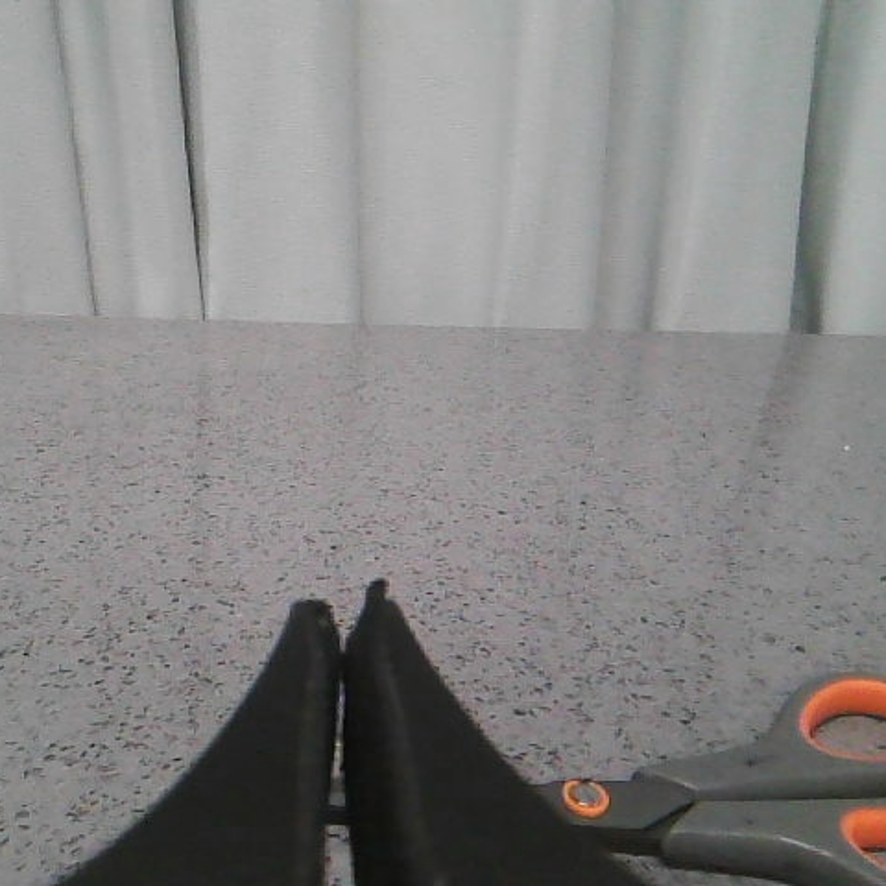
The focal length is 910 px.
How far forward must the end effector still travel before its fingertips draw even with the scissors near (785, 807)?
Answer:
The scissors near (785, 807) is 6.8 centimetres ahead.
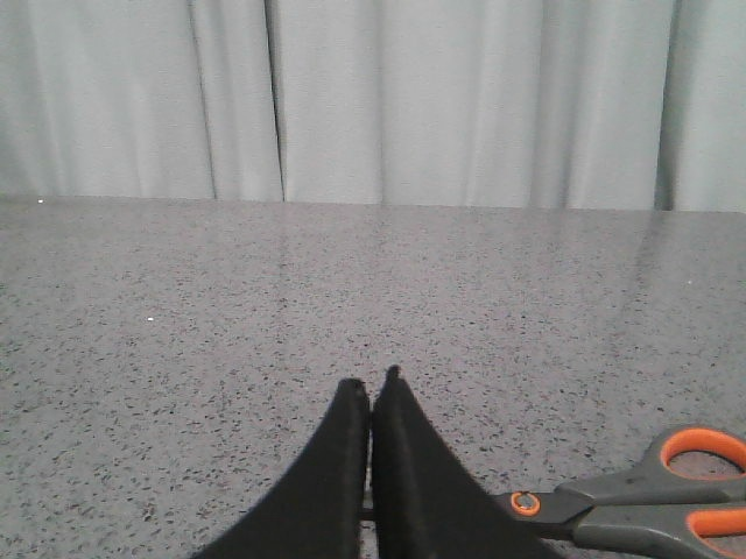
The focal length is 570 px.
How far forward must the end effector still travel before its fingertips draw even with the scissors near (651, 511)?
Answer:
The scissors near (651, 511) is 6.7 centimetres ahead.
